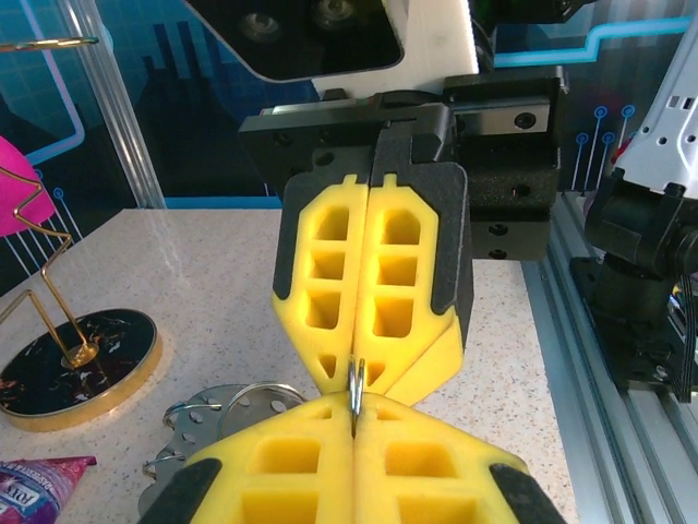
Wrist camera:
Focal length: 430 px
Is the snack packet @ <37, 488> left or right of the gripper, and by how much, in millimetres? 235 mm to the left, roughly.
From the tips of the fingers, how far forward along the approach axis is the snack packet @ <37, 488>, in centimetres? 13.0 cm or so.
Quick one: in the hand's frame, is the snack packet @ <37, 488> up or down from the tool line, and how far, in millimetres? Shift 220 mm down.
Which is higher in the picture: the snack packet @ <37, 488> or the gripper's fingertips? The gripper's fingertips are higher in the picture.
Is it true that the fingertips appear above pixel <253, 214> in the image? No.
